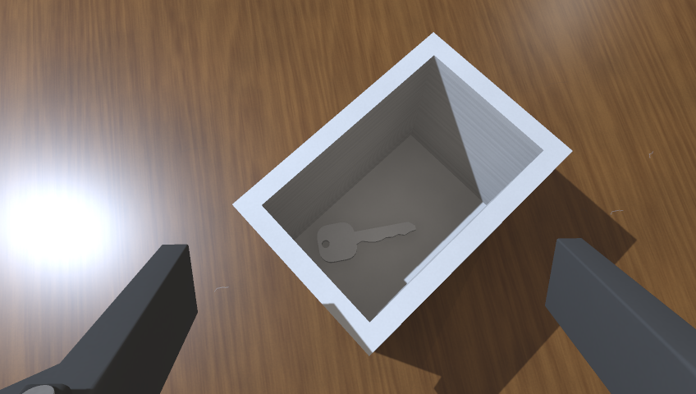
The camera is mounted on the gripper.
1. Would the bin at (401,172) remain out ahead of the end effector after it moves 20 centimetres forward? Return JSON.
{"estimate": false}
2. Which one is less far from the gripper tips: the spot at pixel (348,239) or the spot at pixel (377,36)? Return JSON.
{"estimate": "spot at pixel (348,239)"}
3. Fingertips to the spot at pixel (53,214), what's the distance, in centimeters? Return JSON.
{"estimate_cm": 20.6}
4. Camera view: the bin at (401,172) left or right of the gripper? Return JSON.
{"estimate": "right"}
